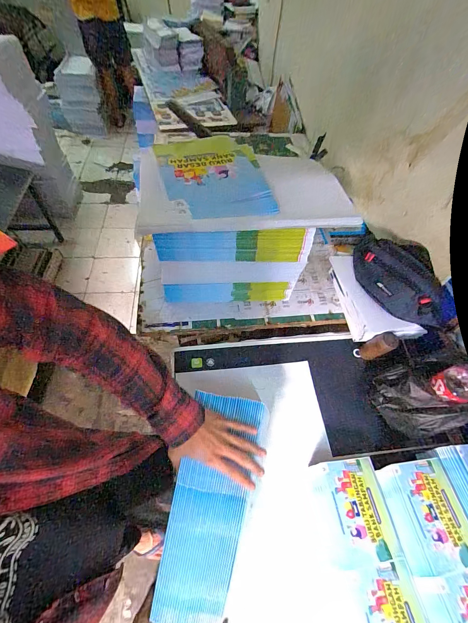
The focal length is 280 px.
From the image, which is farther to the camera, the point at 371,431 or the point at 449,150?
the point at 449,150

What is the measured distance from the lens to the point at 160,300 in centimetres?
73.1

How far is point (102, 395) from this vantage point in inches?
14.98

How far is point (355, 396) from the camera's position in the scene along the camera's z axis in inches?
25.43

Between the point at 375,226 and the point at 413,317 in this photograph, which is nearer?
the point at 413,317

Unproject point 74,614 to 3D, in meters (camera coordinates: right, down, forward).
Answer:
(-0.185, 0.351, 0.327)

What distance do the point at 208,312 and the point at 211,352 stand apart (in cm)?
10.1

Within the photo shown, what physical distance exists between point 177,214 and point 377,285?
49.7cm

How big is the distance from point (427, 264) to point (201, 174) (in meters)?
0.557

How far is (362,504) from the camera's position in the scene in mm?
508

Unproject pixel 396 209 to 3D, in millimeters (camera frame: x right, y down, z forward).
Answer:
(472, -297, 824)

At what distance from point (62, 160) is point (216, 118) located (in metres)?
1.517

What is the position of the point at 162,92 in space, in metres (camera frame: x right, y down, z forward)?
(-0.445, -1.374, 1.773)

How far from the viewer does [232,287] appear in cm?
69.8

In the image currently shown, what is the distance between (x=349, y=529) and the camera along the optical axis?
0.480 m

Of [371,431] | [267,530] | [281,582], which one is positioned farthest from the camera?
[371,431]

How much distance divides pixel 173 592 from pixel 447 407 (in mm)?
542

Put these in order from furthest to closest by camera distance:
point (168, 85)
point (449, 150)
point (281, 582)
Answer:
point (168, 85) → point (449, 150) → point (281, 582)

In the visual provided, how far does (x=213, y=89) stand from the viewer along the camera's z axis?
5.609 feet

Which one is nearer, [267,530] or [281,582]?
[281,582]

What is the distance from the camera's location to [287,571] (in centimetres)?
46.7

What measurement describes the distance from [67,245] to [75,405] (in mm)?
2010

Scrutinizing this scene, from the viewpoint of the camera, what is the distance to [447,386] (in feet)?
1.764
